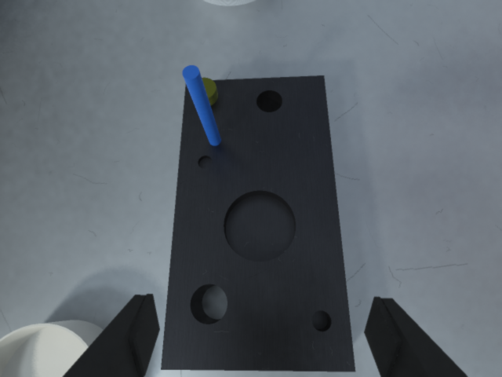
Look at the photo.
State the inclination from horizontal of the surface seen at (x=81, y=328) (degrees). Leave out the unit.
89

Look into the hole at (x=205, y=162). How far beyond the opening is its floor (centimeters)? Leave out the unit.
0.4

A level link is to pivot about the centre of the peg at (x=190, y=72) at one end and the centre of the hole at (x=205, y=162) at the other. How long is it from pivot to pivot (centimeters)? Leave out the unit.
1.8

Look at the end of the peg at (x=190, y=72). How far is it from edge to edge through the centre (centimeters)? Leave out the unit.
0.9

